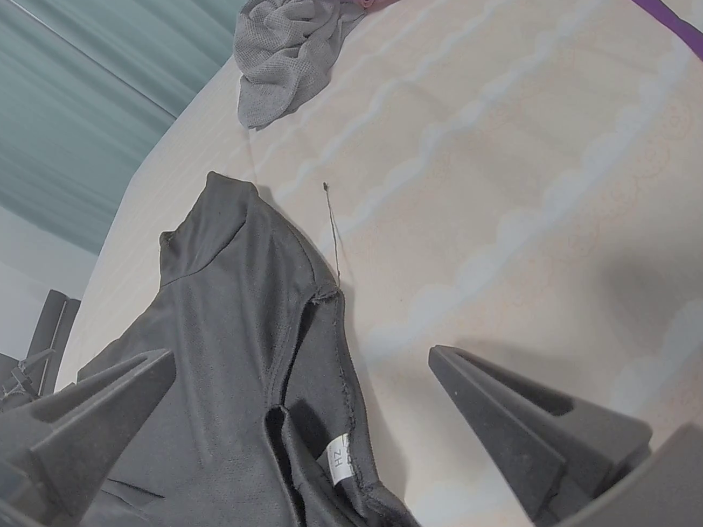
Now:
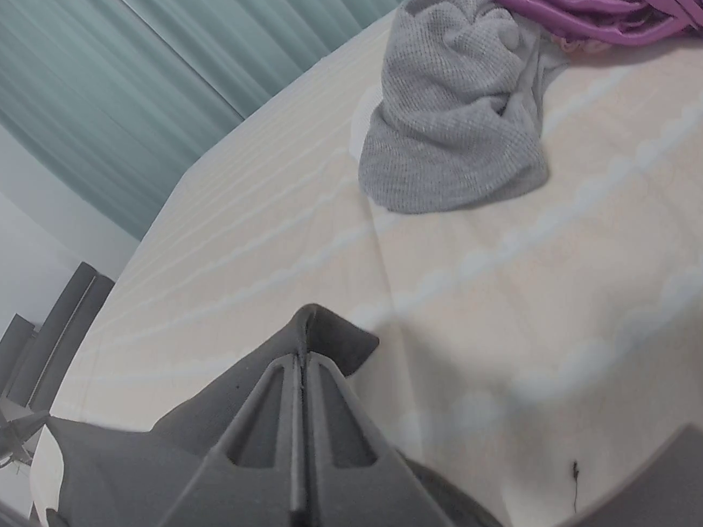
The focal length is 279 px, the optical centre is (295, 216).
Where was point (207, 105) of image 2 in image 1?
[139, 111]
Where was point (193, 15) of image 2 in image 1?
[113, 31]
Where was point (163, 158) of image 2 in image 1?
[108, 170]
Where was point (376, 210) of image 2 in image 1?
[249, 132]
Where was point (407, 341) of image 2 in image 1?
[259, 180]
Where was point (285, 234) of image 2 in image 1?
[205, 170]
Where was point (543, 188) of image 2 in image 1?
[326, 86]
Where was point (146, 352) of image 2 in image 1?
[124, 294]
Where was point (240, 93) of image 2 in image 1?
[167, 94]
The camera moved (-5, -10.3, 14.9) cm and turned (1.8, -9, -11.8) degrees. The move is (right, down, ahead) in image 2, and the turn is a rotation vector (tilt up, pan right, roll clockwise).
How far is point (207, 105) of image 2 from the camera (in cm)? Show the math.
Same point in image 1: (139, 111)
Lens distortion: too large to triangulate
Estimated depth ~ 144.2 cm
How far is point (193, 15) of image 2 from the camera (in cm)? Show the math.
Same point in image 1: (113, 31)
Lens distortion: too large to triangulate
Estimated depth ~ 111.7 cm
